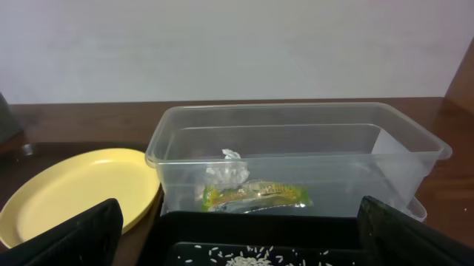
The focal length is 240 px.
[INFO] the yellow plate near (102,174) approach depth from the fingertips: 23.3 cm
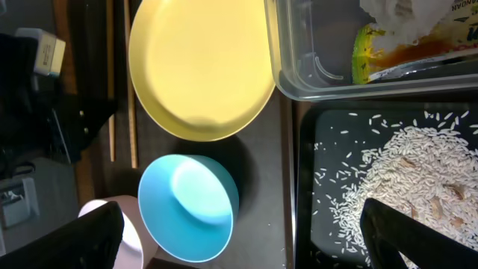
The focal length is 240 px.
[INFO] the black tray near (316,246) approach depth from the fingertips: 11.2 cm
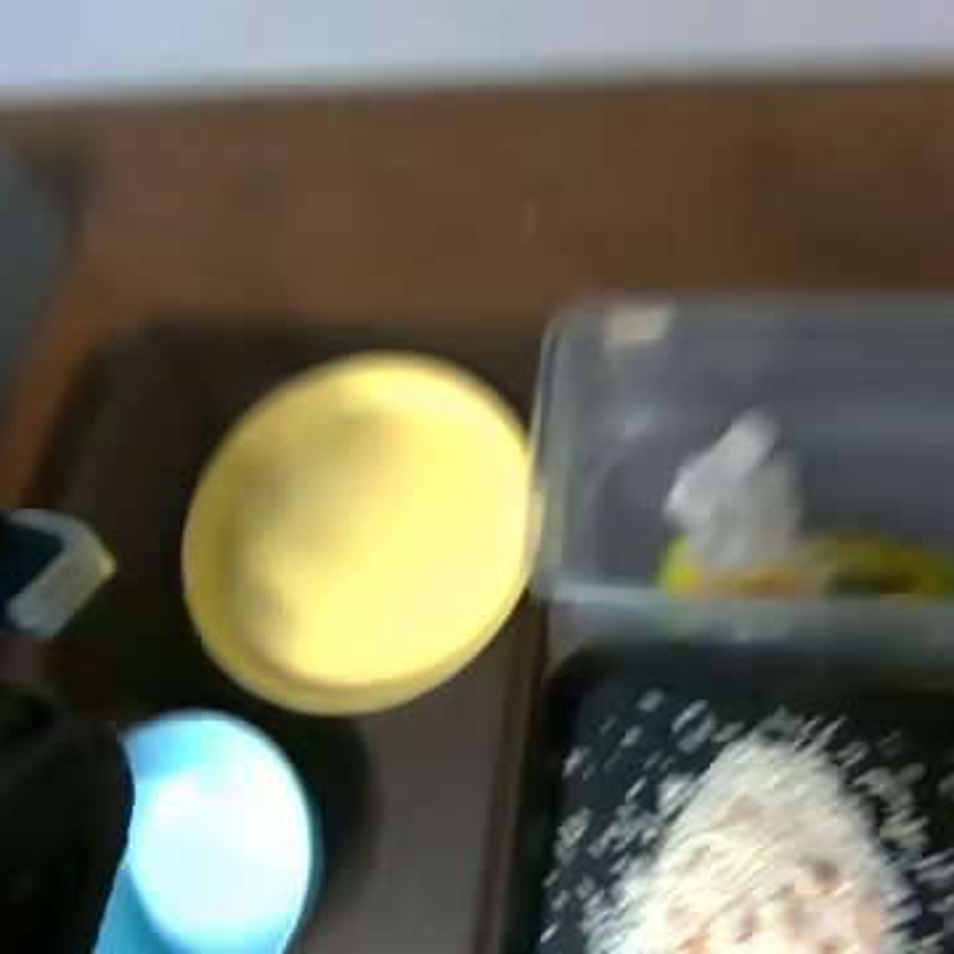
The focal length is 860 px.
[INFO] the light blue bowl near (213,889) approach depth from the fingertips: 20.1 cm
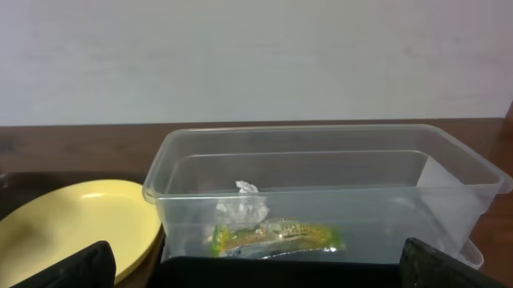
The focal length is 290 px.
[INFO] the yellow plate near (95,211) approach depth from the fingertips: 23.5 cm
